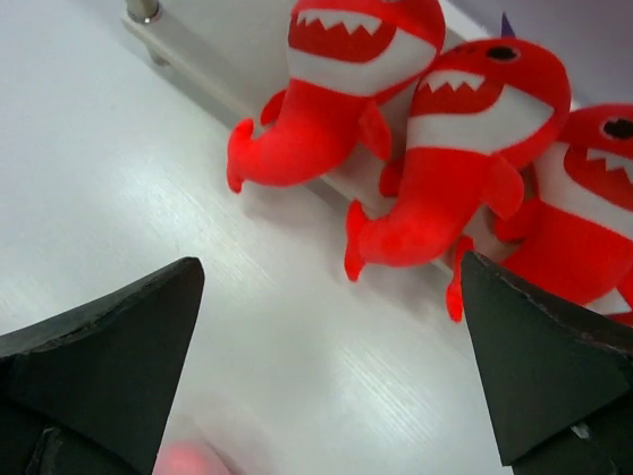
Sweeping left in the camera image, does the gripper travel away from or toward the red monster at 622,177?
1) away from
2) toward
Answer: 1) away from
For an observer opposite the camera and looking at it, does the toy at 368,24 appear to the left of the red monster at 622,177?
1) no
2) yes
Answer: 1) no
